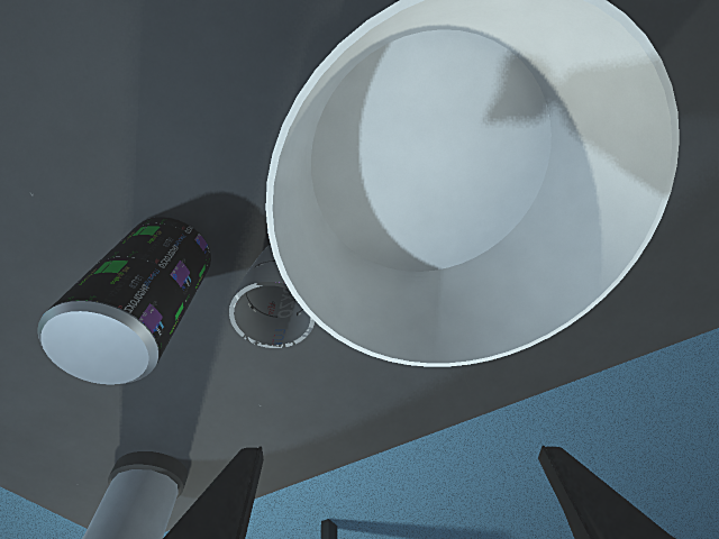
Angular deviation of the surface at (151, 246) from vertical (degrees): 0°
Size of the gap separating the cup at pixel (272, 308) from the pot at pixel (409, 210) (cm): 1 centimeter
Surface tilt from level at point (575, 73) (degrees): 81°
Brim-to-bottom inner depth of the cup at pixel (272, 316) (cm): 7 centimeters
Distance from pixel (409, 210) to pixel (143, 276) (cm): 20 centimeters
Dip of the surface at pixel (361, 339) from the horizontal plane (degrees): 82°
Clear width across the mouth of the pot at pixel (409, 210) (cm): 21 centimeters
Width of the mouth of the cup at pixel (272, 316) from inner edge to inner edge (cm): 5 centimeters
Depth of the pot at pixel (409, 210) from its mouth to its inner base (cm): 10 centimeters
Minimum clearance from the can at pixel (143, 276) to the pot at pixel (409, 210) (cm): 8 centimeters
